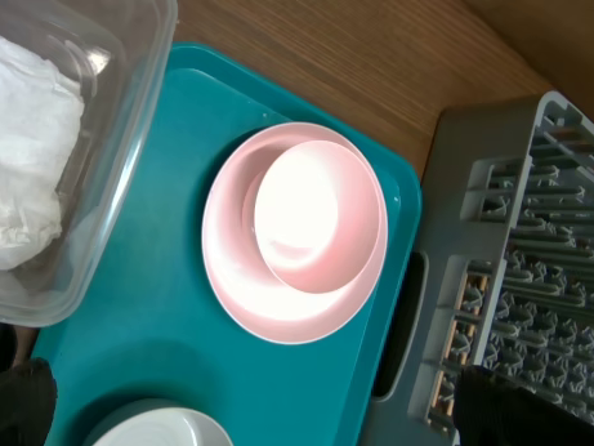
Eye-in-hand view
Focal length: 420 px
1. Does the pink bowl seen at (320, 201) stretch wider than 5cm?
Yes
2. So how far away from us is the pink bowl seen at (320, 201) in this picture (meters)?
Roughly 0.380m
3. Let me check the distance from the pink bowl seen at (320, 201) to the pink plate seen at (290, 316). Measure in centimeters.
Roughly 10.6cm
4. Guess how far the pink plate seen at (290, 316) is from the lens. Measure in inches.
Roughly 14.5in
